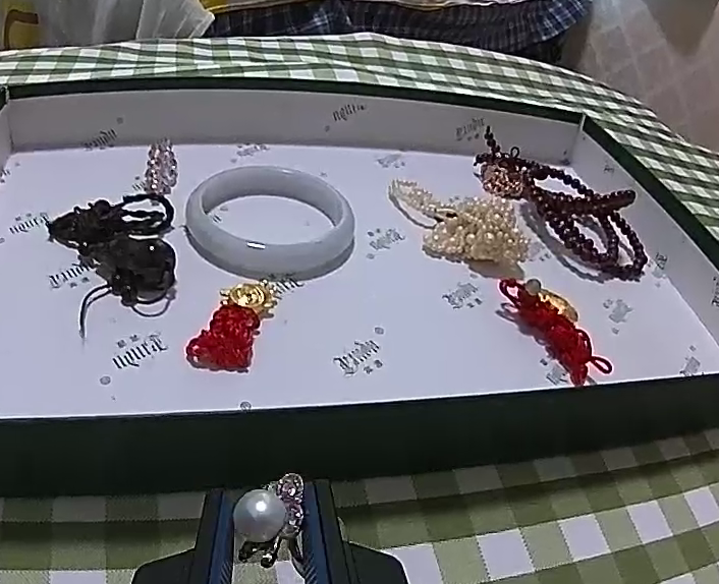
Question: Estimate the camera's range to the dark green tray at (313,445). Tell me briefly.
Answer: The dark green tray at (313,445) sits about 15.4 centimeters away.

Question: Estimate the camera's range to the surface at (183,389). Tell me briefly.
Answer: The surface at (183,389) sits about 18.3 centimeters away.

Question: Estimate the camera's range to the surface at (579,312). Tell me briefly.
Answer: The surface at (579,312) sits about 25.8 centimeters away.

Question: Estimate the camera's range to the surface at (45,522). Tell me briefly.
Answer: The surface at (45,522) sits about 14.1 centimeters away.

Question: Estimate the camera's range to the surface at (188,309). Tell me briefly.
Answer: The surface at (188,309) sits about 21.1 centimeters away.

